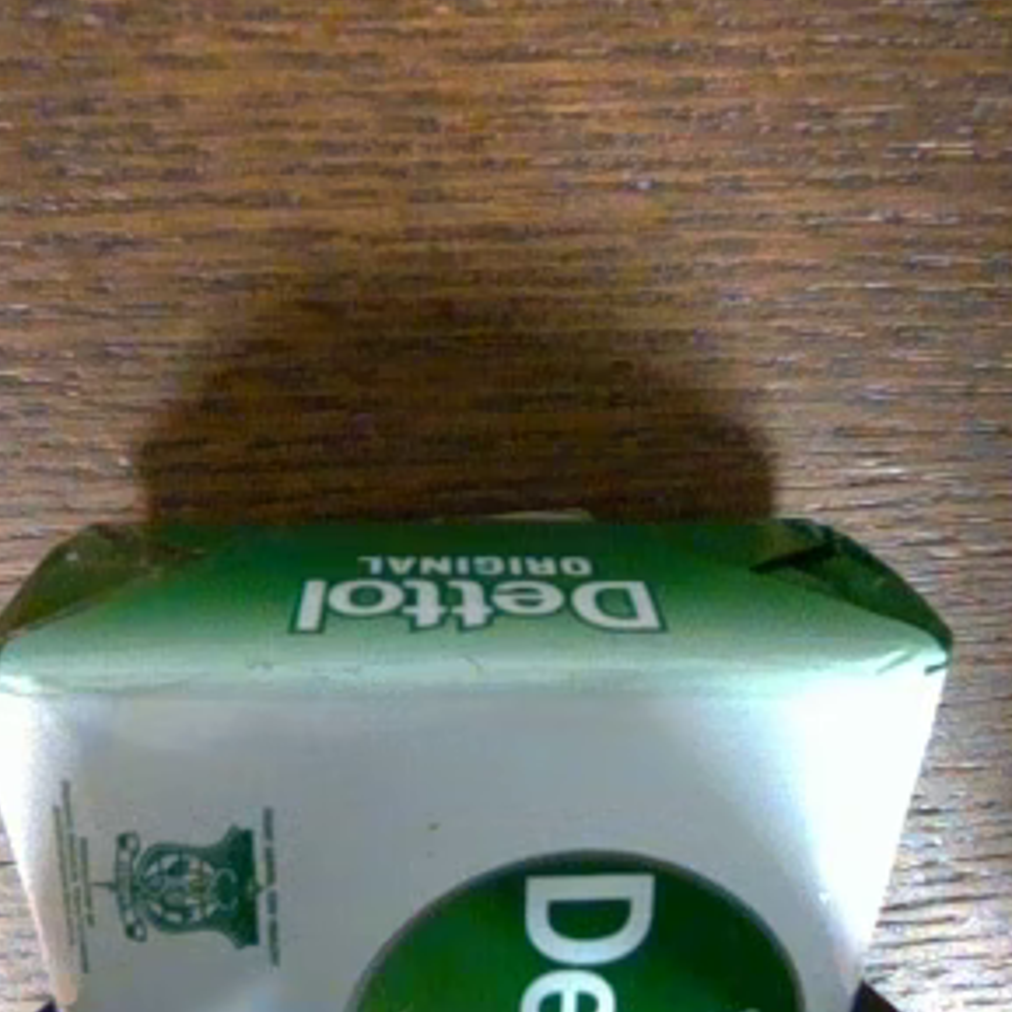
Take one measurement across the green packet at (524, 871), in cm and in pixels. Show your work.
True span ~ 5.1 cm
Endpoints: (19, 871), (887, 871)
Span in pixels = 887 - 19 = 868 px
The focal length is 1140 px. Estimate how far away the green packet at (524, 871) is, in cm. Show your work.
Depth = focal length * true span / span in pixels = 1140 * 5.1 / 868 = 6.7 cm
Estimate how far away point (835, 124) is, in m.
0.075
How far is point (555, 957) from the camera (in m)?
0.067
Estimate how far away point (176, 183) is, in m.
0.076
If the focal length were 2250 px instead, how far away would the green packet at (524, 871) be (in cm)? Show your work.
Depth = focal length * true span / span in pixels = 2250 * 5.1 / 868 = 13.2 cm
